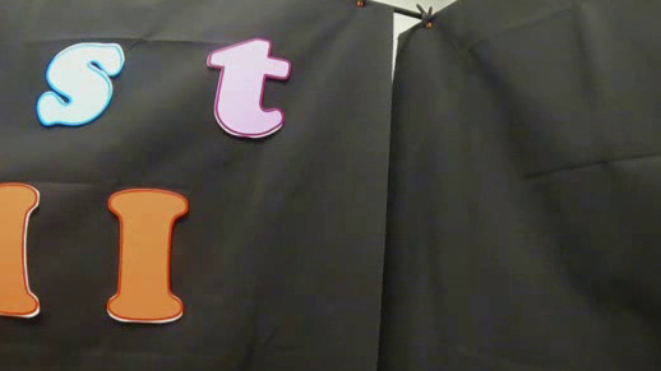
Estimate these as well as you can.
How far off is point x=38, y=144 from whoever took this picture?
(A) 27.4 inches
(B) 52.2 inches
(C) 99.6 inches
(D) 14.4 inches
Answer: (A)
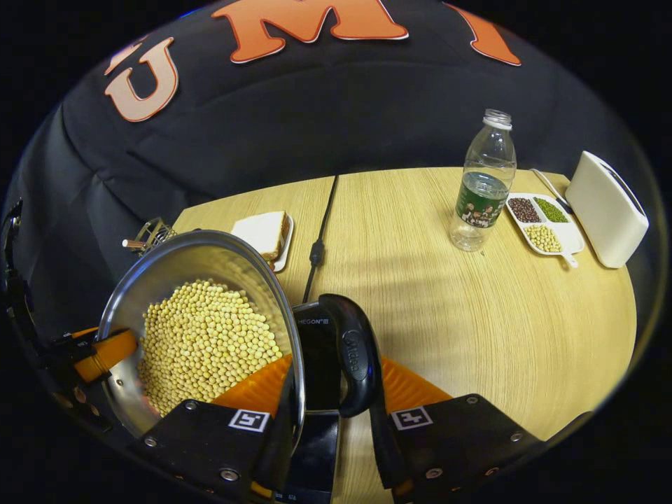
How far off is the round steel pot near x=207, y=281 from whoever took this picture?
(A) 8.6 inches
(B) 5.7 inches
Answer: (A)
